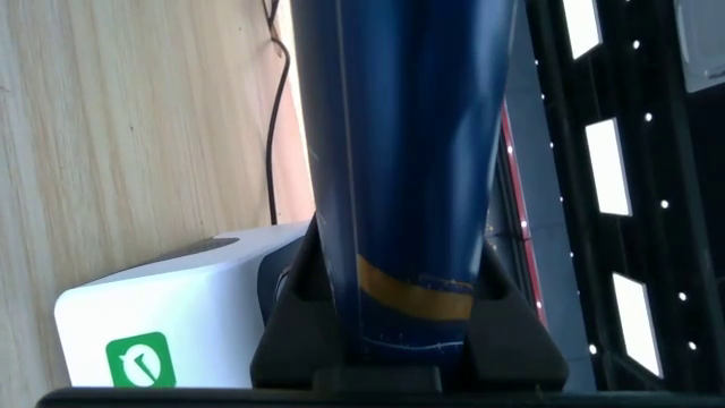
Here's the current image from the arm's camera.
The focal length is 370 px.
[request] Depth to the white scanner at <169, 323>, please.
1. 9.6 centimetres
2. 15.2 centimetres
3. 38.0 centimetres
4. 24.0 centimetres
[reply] 1
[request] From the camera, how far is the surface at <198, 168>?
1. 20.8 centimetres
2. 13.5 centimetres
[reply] 1
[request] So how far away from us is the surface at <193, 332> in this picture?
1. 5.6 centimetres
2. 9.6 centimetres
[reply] 2
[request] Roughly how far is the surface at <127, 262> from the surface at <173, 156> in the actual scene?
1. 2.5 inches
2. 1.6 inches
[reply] 1
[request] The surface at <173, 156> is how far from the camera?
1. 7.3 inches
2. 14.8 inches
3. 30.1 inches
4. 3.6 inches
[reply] 1
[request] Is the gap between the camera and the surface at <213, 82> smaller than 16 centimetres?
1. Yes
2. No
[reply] 2
